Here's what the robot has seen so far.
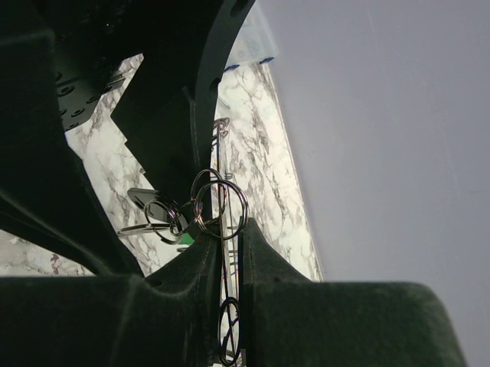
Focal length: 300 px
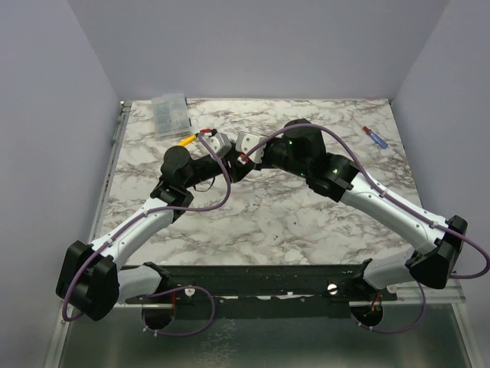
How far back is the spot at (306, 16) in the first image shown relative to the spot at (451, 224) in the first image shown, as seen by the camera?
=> ~0.116 m.
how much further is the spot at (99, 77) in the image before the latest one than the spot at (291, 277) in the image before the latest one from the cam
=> ~0.035 m.
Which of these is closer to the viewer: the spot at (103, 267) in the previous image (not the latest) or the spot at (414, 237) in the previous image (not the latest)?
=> The spot at (103, 267) in the previous image (not the latest).
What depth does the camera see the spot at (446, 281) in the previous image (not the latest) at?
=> ~0.527 m.
